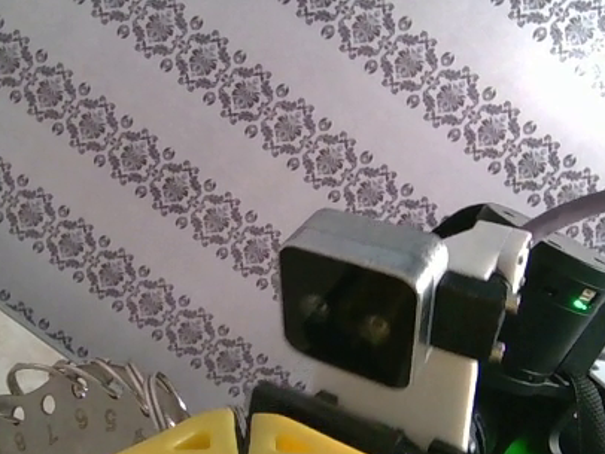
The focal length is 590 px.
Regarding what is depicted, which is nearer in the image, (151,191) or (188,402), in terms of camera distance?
(151,191)

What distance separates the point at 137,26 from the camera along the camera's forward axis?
0.627 metres

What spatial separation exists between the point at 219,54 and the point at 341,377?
0.509m

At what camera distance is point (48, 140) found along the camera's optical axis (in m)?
0.650

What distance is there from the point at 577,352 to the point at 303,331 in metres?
0.132

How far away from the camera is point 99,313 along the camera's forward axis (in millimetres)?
695

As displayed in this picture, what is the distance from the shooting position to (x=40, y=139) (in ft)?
2.129

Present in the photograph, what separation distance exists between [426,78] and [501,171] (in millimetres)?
135

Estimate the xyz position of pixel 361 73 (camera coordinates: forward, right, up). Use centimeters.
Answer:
(64.9, 6.3, 16.7)

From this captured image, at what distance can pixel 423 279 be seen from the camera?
15.8 centimetres

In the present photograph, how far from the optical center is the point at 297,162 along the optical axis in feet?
2.189

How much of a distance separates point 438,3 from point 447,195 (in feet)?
0.679

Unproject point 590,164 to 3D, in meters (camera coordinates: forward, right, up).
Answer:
(0.682, 0.317, 0.069)

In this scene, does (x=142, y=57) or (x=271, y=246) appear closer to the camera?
(x=142, y=57)

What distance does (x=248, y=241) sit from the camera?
684mm

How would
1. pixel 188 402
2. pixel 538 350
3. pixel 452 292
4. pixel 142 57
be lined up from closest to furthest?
pixel 452 292 → pixel 538 350 → pixel 142 57 → pixel 188 402

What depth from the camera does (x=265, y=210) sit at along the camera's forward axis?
2.222 feet

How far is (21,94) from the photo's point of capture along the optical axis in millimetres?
637

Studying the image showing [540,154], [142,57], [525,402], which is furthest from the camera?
[540,154]

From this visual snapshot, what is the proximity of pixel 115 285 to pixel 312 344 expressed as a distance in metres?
0.556

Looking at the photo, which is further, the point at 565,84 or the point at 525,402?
the point at 565,84

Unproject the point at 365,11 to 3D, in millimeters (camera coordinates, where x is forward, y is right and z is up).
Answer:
(635, 66, 230)

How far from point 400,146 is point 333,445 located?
0.609 meters
